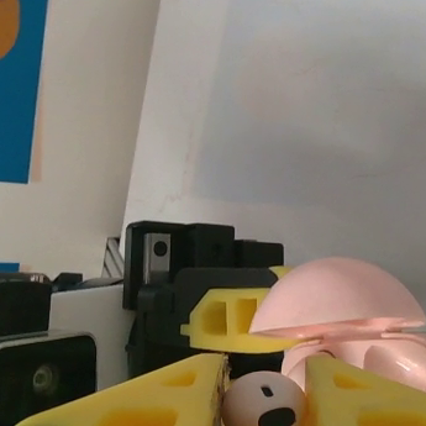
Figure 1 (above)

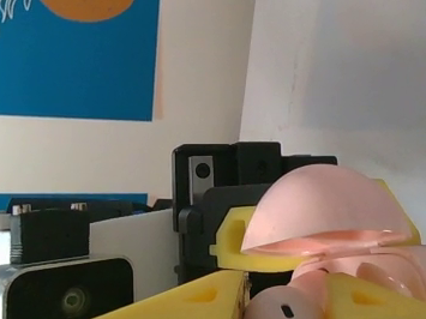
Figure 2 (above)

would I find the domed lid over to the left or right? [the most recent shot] right
